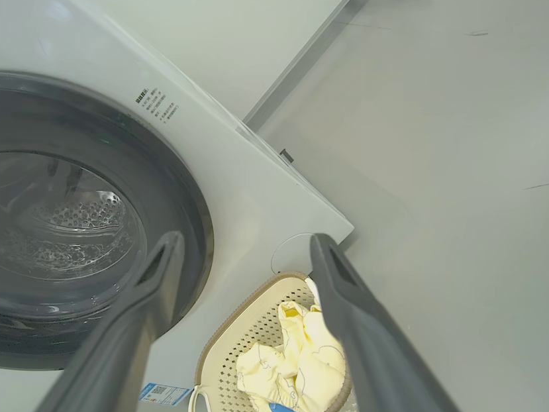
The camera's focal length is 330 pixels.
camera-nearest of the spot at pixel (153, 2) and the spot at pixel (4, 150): spot at pixel (4, 150)
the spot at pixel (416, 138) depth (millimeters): 702
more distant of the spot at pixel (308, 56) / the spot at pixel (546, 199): spot at pixel (308, 56)
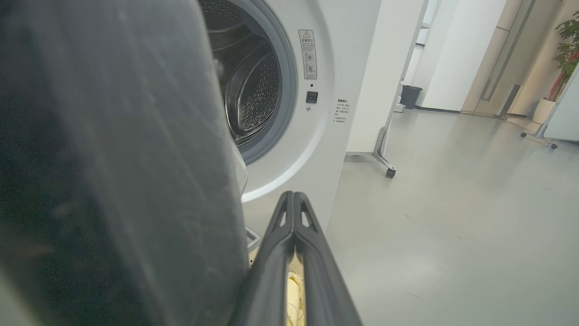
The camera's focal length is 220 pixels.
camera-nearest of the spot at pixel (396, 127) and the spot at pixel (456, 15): spot at pixel (396, 127)
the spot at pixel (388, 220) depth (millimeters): 886
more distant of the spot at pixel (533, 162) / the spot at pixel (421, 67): spot at pixel (421, 67)
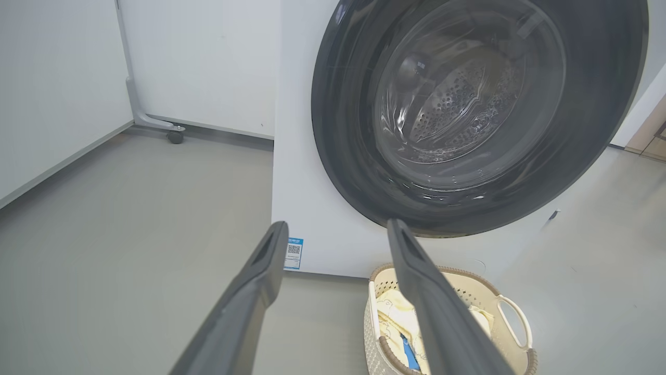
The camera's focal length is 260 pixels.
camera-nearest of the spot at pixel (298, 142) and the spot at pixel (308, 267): spot at pixel (298, 142)
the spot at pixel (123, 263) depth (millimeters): 562
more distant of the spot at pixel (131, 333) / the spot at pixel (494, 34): spot at pixel (131, 333)
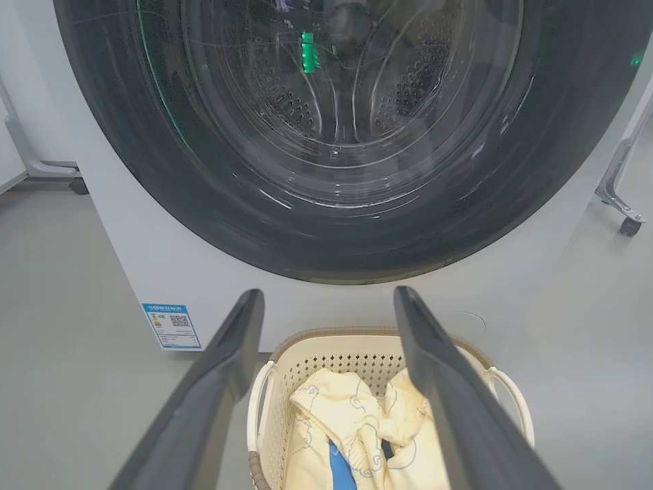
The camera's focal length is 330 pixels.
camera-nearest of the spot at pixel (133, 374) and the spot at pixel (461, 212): spot at pixel (461, 212)
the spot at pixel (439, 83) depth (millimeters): 363
